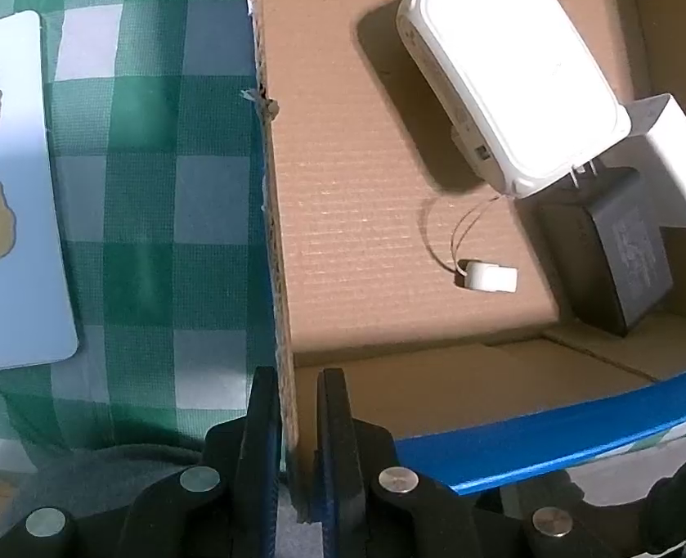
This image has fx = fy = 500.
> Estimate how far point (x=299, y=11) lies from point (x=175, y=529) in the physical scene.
7.8 inches.
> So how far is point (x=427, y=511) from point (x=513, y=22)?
6.6 inches.
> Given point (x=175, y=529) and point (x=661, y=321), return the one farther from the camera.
Point (x=661, y=321).
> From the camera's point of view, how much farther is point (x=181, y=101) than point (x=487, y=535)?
4.7 inches.
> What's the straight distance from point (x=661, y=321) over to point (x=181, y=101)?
9.9 inches.
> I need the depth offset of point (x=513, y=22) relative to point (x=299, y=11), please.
-1.1 inches.
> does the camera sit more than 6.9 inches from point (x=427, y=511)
No.
